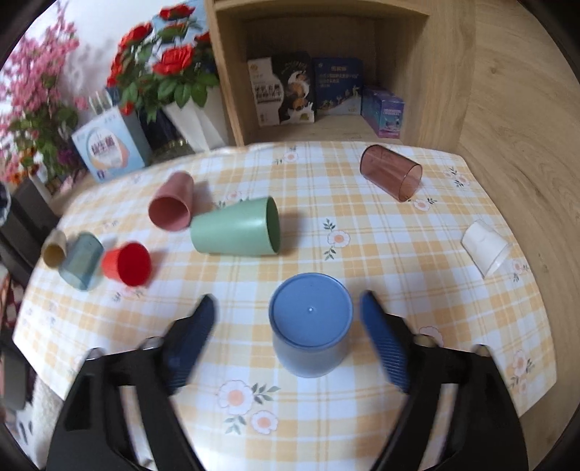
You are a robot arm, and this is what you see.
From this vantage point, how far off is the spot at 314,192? Approx. 35.9cm
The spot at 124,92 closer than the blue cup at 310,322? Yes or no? No
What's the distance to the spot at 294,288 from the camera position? Approx. 14.3cm
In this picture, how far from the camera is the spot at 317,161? Approx. 41.9cm
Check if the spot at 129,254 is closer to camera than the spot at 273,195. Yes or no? Yes
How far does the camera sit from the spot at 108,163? Approx. 54.6cm
